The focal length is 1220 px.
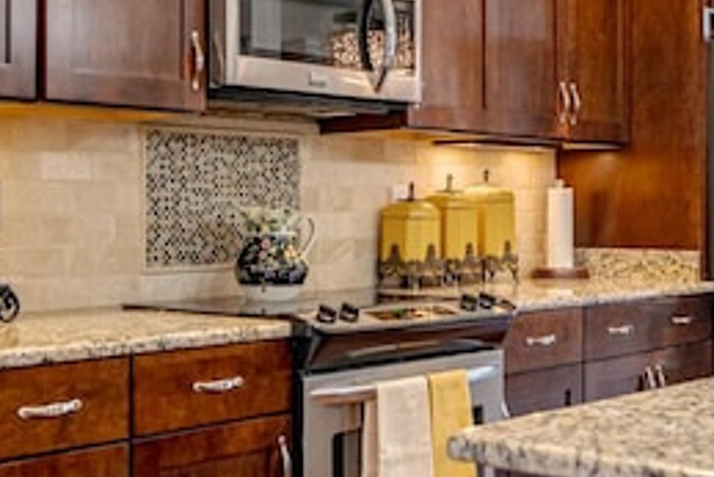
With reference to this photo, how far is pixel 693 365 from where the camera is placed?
4239 mm

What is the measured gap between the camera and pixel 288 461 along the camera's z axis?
2.71 m

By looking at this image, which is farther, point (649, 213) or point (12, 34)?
point (649, 213)

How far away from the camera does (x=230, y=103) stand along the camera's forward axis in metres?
3.08

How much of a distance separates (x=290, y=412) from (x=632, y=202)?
2.14 metres

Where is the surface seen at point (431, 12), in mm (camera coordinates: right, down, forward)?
(220, -671, 3609)

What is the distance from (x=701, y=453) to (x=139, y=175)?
2.21 m

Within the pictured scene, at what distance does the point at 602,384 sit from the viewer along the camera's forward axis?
3765 millimetres

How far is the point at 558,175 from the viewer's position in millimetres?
4674

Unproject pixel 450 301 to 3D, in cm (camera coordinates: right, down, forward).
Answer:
(25, 17, 331)

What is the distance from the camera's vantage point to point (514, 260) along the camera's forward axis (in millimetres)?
4178

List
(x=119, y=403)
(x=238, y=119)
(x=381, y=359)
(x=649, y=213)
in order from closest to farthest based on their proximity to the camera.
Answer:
(x=119, y=403), (x=381, y=359), (x=238, y=119), (x=649, y=213)

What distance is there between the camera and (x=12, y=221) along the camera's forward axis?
288 cm

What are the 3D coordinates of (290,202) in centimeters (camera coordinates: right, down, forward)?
(-20, -11, 361)

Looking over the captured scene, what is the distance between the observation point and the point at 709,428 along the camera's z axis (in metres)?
1.33

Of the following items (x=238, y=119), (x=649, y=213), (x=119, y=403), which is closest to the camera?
(x=119, y=403)

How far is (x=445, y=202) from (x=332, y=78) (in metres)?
0.94

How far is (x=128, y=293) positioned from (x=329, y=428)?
27.5 inches

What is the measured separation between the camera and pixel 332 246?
3771mm

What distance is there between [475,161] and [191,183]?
134 centimetres

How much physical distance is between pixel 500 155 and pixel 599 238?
0.50 metres

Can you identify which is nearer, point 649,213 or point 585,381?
point 585,381

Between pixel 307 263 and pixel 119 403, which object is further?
pixel 307 263
